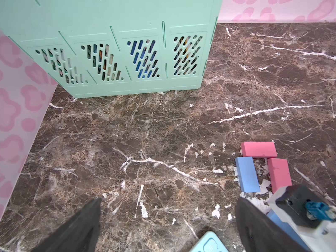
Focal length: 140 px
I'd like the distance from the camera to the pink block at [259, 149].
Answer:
283 mm.
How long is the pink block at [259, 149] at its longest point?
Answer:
66 mm.
